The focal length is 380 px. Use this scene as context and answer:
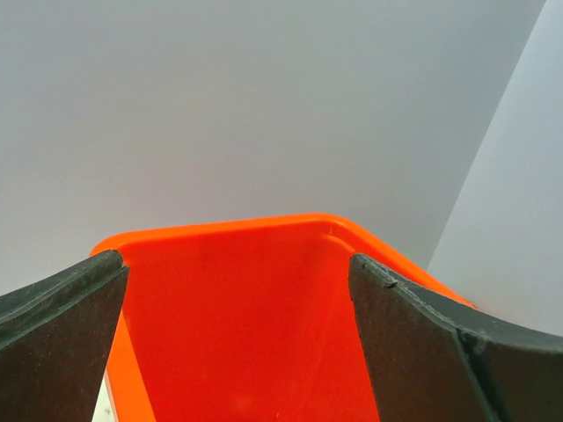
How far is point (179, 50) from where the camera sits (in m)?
0.58

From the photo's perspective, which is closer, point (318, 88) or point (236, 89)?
point (236, 89)

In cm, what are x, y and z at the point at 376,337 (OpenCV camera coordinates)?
(2.8, 3.8, 11.8)

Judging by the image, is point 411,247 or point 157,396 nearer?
point 157,396

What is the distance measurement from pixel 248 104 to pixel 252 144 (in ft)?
0.25

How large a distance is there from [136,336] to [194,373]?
10.4 centimetres

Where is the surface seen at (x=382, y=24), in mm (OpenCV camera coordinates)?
(179, -335, 700)

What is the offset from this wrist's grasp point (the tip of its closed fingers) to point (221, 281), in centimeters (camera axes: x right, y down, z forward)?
(-4.8, 5.9, 26.4)

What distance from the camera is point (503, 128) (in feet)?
2.99

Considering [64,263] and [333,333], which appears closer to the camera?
[333,333]

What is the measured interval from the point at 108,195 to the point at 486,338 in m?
0.67

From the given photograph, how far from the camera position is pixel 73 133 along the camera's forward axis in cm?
57.5

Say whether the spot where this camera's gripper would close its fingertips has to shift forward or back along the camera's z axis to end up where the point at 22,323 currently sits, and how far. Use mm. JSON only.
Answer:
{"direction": "back", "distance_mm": 70}

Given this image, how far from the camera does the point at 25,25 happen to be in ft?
1.60

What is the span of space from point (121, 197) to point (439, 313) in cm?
65.3

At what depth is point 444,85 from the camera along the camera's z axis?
82.2 cm

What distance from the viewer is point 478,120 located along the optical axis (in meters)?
0.91

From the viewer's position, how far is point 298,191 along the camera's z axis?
0.80 metres

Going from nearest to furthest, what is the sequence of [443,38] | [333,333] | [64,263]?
[333,333], [64,263], [443,38]

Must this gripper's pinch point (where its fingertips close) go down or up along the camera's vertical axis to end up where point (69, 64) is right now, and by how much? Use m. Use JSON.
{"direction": "up", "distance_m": 0.233}

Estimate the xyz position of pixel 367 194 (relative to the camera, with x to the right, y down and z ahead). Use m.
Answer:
(0.193, -0.037, 0.885)

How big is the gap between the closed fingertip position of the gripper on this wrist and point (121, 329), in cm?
14.3

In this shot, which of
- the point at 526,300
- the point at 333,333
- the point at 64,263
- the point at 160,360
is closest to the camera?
the point at 160,360

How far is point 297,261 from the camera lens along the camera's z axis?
0.46 m

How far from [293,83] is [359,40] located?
5.58 inches

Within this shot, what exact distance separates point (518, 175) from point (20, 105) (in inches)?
38.38

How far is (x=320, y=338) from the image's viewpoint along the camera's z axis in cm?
49.0
